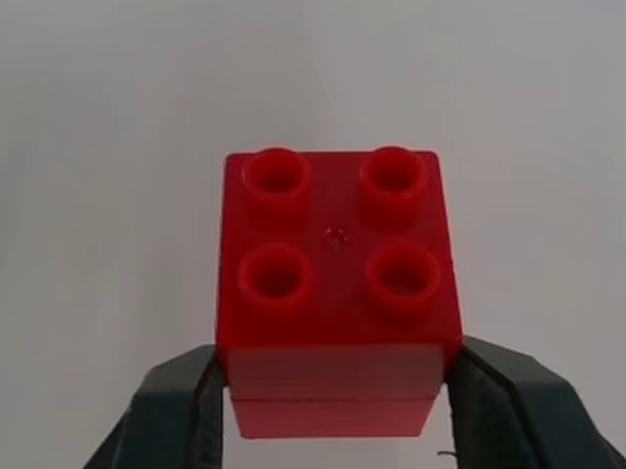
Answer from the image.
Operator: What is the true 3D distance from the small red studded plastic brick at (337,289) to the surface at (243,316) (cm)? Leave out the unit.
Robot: 1.3
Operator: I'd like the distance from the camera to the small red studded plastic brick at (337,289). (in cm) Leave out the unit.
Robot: 9.1
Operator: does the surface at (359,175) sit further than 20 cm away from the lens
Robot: No.
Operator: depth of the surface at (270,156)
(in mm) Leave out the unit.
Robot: 99
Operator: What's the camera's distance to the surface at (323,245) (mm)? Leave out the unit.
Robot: 94
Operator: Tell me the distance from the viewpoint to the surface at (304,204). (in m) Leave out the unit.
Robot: 0.097
